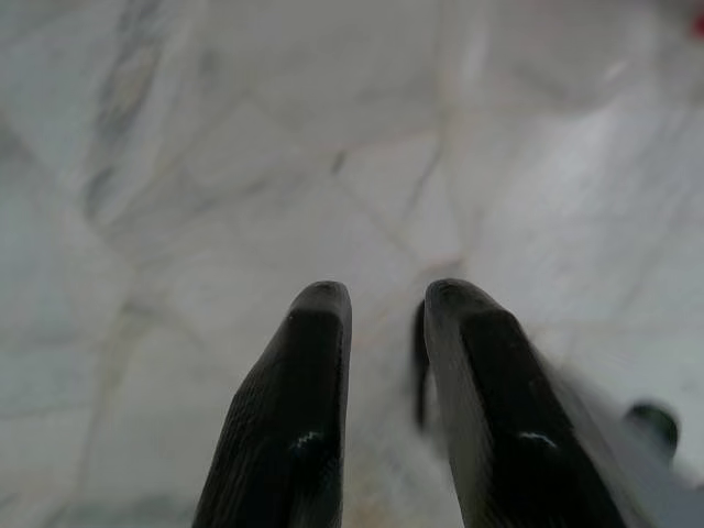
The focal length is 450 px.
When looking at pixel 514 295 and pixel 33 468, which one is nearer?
pixel 514 295

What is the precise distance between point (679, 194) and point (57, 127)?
1.018 metres

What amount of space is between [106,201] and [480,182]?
606mm

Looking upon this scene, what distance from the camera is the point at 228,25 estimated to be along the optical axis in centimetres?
75.1

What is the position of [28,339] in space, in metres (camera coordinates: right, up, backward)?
(-0.557, -0.119, -0.752)

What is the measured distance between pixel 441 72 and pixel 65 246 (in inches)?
26.87

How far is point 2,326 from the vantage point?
2.508ft

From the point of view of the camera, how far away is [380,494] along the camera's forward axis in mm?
619

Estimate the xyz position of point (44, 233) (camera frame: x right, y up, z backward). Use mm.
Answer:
(-548, 61, -778)

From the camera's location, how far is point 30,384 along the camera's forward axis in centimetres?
73.7

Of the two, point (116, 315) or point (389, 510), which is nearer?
point (389, 510)

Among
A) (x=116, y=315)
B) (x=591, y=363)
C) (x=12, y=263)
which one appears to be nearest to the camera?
(x=591, y=363)

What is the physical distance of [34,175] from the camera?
80.0cm

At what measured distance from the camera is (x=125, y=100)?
76.9cm

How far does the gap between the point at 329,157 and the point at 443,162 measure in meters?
0.167

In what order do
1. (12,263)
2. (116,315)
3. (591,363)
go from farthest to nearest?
(12,263)
(116,315)
(591,363)

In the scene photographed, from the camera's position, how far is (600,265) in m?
0.619

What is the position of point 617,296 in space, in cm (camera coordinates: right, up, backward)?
(35.7, -3.8, -61.5)

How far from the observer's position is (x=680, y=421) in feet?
1.947

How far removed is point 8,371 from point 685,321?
104.4 centimetres

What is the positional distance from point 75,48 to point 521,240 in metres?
0.854

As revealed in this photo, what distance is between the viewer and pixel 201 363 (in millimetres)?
648

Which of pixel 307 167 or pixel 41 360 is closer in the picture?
pixel 307 167
